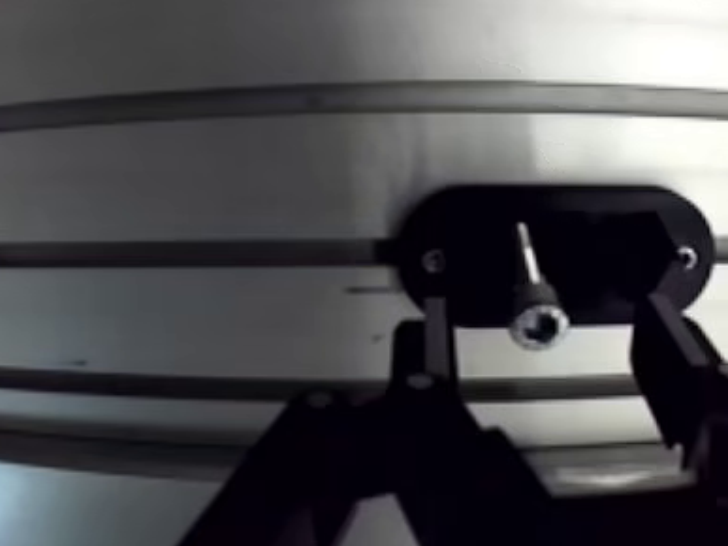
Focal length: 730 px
Depth estimate for the bolt near (529, 279), please. Give it in millimetres.
Answer: It's 189 millimetres away.
Report the depth value at the black oval holder near (614, 232). Give it in millimetres.
Answer: It's 213 millimetres away.
From this vantage point, how far off is the surface at (185, 38) in millimetres?
Answer: 219 millimetres.
distance camera the surface at (601, 345)
Give it in millimetres.
Answer: 240 millimetres, roughly.
Estimate the camera's range to the surface at (247, 100). Give it in millimetres.
Answer: 229 millimetres from the camera.
Estimate the real-world distance between the bolt near (529, 279) and the black oval holder near (614, 232). Give it in millimetres.
Answer: Around 43 millimetres, point to point.
